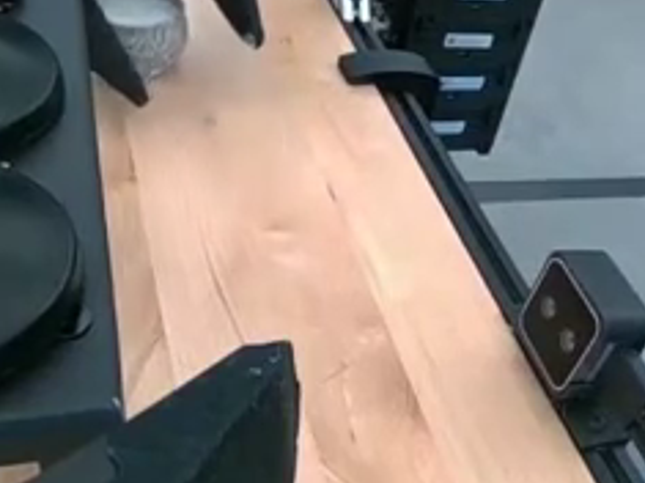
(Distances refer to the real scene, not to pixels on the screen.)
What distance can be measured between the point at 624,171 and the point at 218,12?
1793 mm

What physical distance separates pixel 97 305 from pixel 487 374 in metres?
0.226

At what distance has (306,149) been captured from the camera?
484 millimetres

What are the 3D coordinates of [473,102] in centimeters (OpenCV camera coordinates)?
(14.1, -12.9, 81.3)

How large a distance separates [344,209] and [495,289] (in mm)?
86

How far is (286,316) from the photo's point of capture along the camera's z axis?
15.27 inches

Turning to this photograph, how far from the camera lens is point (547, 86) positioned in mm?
2449

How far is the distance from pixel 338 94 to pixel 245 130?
72 mm

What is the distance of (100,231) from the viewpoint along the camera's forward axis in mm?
204

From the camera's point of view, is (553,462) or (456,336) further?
(456,336)

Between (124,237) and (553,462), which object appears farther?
(124,237)

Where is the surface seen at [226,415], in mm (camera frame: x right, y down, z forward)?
(-8, 16, 82)

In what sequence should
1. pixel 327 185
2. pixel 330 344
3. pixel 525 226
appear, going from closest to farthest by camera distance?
pixel 330 344 < pixel 327 185 < pixel 525 226

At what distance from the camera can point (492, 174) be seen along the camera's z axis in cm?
207.6

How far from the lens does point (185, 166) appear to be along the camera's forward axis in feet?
1.500

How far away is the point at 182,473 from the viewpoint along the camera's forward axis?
0.070 m

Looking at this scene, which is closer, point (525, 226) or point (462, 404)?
point (462, 404)

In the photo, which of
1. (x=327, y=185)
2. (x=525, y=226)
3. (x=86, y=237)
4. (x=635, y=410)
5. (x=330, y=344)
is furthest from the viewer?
(x=525, y=226)

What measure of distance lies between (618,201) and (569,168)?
151 mm

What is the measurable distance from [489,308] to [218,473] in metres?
0.344

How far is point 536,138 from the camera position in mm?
2233

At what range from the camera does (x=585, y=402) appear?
35.5 cm

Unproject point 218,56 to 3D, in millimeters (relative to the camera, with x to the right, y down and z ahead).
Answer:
(-61, -112, 543)
